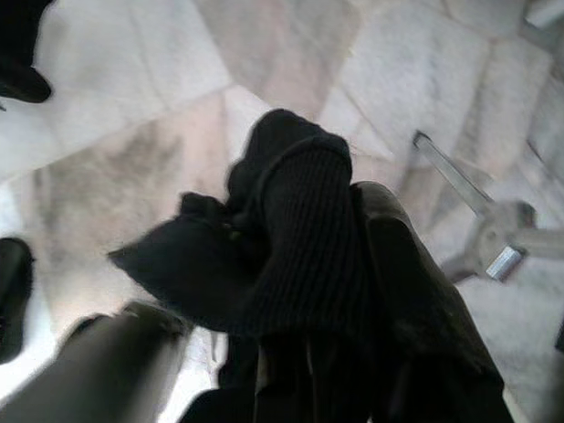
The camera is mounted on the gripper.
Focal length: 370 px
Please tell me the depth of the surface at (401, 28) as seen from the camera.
~679 mm
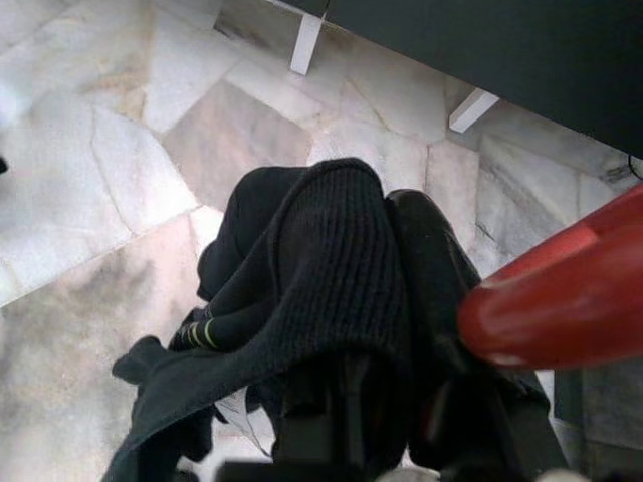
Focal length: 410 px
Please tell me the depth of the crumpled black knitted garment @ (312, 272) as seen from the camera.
~65 mm
